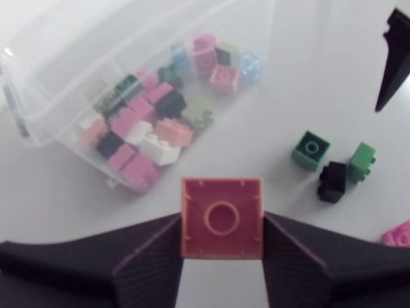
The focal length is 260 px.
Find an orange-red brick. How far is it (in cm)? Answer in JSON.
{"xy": [222, 217], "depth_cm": 9.8}
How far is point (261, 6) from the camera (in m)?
0.228
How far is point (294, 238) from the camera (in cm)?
6.5
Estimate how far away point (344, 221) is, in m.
0.237
